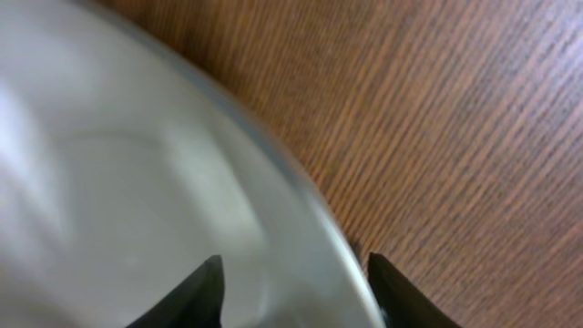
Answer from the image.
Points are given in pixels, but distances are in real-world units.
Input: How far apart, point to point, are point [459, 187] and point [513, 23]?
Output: ~0.046 m.
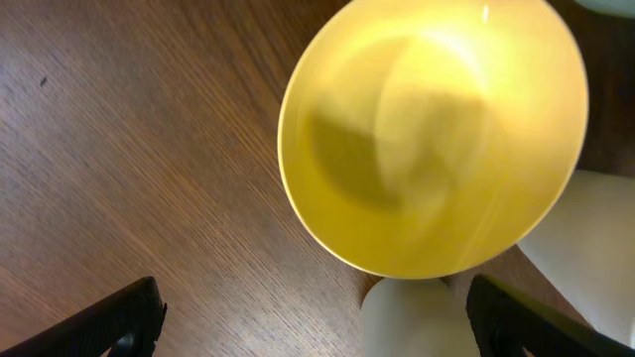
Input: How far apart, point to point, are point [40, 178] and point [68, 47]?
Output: ~0.072 m.
